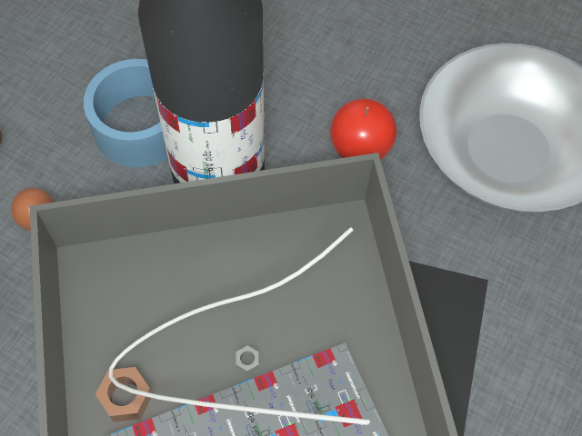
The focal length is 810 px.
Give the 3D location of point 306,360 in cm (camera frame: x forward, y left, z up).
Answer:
(67.7, -1.3, -11.9)

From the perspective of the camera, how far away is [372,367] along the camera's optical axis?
2.252 feet

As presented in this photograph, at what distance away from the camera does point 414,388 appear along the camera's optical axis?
679mm

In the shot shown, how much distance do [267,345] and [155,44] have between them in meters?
0.280

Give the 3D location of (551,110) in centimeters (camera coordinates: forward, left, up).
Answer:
(80.3, -25.6, 10.6)

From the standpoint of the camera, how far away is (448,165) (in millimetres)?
762

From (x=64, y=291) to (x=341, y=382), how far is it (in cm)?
25.8

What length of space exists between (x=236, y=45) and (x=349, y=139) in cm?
21.5

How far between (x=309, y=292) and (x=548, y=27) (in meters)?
0.400

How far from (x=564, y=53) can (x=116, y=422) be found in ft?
1.898

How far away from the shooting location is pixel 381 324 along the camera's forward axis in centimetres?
70.4

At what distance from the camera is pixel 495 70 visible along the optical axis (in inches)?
31.72

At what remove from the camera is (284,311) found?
2.322ft

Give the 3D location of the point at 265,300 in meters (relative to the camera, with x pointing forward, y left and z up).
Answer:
(0.712, 0.022, -0.073)

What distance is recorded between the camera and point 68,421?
0.659 metres

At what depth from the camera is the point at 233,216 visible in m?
0.742

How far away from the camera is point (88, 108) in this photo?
0.748 meters
